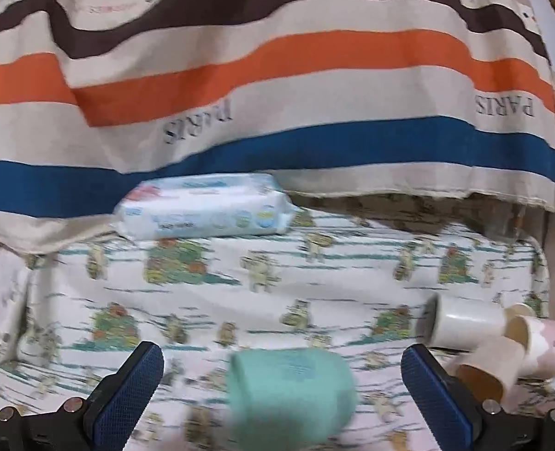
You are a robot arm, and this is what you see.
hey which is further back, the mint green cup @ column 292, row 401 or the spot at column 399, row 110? The spot at column 399, row 110
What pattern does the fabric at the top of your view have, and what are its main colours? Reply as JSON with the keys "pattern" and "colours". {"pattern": "stripes", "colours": ["dark brown", "orange", "blue", "off-white"]}
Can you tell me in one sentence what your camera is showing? I see a mint green cup between my two gripper fingers on a patterned cloth, with several pale cups to the right, and a plastic packet and another cloth further back.
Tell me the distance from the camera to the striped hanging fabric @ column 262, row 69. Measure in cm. Approximately 35.5 centimeters
